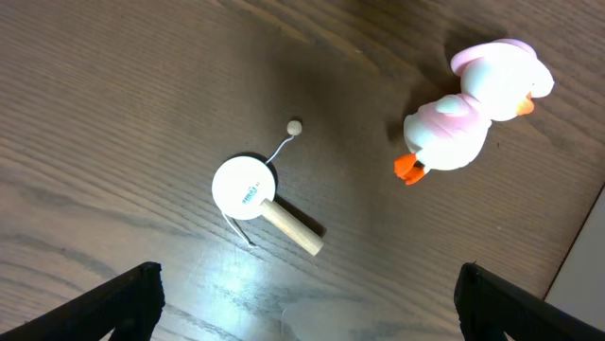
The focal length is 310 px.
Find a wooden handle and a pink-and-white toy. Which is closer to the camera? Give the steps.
Wooden handle: pixel (278, 216), depth ≈ 24.3 cm
Pink-and-white toy: pixel (498, 67), depth ≈ 20.6 cm
Compare the depths: 20.6 < 24.3
Closer: pink-and-white toy
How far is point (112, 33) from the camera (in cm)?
24.4
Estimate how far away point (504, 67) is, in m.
0.204
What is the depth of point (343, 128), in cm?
25.4
